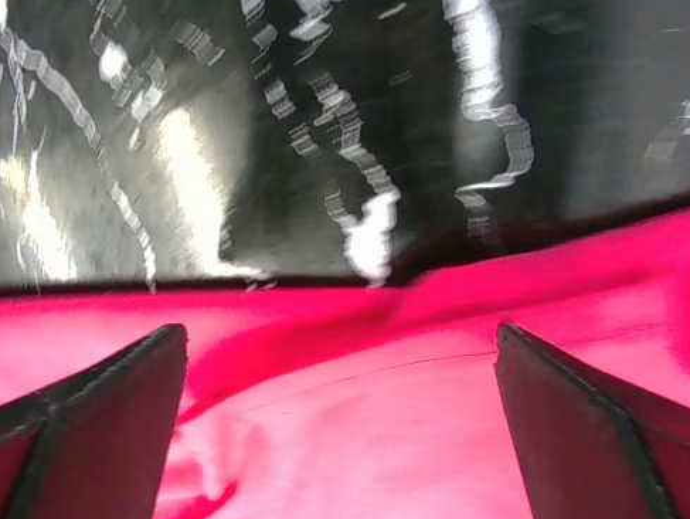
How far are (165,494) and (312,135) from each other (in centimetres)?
15.3

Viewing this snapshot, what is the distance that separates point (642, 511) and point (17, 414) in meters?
0.10

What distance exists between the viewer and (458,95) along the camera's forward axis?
5.70 inches

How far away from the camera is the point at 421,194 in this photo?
0.16m

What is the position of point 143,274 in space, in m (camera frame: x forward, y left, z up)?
(0.172, 0.063, -0.005)

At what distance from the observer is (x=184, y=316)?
17.7 cm

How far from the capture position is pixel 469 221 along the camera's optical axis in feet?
0.53

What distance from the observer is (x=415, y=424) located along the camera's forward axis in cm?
19.5

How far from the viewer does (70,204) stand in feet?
0.53

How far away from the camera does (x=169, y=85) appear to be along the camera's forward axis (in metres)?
0.15

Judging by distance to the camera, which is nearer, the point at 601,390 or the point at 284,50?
the point at 601,390

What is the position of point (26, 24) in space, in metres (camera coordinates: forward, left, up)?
(0.141, 0.081, 0.060)

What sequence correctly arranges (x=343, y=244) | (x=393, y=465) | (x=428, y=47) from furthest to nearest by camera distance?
(x=393, y=465)
(x=343, y=244)
(x=428, y=47)

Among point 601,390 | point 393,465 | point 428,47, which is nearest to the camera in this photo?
point 601,390

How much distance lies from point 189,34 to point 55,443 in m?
0.10

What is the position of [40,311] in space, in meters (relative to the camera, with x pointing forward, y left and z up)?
(0.178, 0.099, -0.017)

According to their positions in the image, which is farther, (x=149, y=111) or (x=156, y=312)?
(x=156, y=312)

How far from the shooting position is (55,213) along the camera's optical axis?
16.4 cm

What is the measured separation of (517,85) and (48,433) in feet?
0.42

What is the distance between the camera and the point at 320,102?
0.481ft

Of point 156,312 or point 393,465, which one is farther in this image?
point 393,465

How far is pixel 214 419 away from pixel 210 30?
128mm

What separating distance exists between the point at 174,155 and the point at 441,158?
0.242ft
